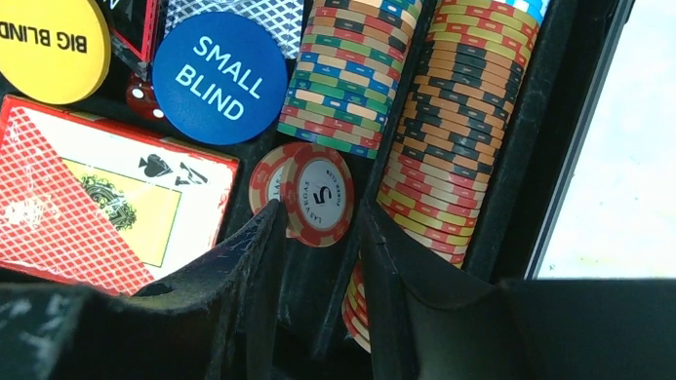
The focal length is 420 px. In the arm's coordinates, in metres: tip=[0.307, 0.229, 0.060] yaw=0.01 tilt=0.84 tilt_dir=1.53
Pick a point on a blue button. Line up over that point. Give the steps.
Blue button: pixel (218, 68)
Going straight down, the gripper lands at: (324, 205)
Gap right in the image ≈ -0.039 m
Gap up in the image ≈ 0.049 m
Image right, in the arm's axes = (cos(yaw), sin(yaw)) = (cos(0.01), sin(0.01)) = (1.000, 0.010)
Image up, in the arm's axes = (-sin(yaw), cos(yaw)) = (-0.010, 1.000)
Move = gap right · image right + gap up · image up = -0.039 · (1.000, 0.010) + 0.049 · (-0.010, 1.000) = (-0.039, 0.049) m
Target = tip + move = (0.307, 0.229) + (-0.039, 0.049) = (0.268, 0.278) m
Distance to move = √((-0.039)² + 0.049²) = 0.063 m
Lined up already (within 0.02 m)? 0.063 ≥ 0.02, so no
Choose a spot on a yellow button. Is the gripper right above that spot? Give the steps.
Yellow button: pixel (41, 15)
Going straight down, the gripper lands at: (324, 205)
Gap right in the image ≈ -0.097 m
Gap up in the image ≈ 0.066 m
Image right, in the arm's axes = (cos(yaw), sin(yaw)) = (cos(0.01), sin(0.01)) = (1.000, 0.010)
Image up, in the arm's axes = (-sin(yaw), cos(yaw)) = (-0.010, 1.000)
Move = gap right · image right + gap up · image up = -0.097 · (1.000, 0.010) + 0.066 · (-0.010, 1.000) = (-0.098, 0.065) m
Target = tip + move = (0.307, 0.229) + (-0.098, 0.065) = (0.209, 0.294) m
Distance to move = √((-0.098)² + 0.065²) = 0.118 m
Lined up (within 0.02 m)? 0.118 ≥ 0.02, so no
